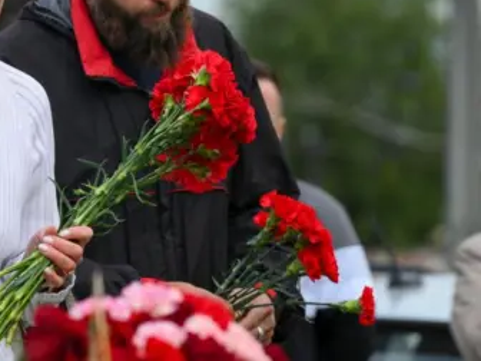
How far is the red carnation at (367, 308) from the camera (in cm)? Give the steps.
Opposite edges: (367, 285), (367, 326)
Physical span: about 8.5 cm
Span in pixels = 326 - 285 = 41 px
Focal length: about 4020 px
Distance from the camera = focal length * physical span / span in pixels = 4020 * 8.5 / 41 = 833.4 cm
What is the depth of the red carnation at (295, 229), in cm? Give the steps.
Opposite edges: (253, 217), (338, 270)
Physical span: about 20.7 cm
Span in pixels = sqrt((338 - 253)^2 + (270 - 217)^2) = 100 px
Distance from the camera = focal length * physical span / span in pixels = 4020 * 20.7 / 100 = 832.1 cm
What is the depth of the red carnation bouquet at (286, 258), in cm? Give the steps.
Opposite edges: (216, 286), (372, 287)
Physical span: about 33.1 cm
Span in pixels = sqrt((372 - 216)^2 + (287 - 286)^2) = 156 px
Distance from the camera = focal length * physical span / span in pixels = 4020 * 33.1 / 156 = 853.0 cm
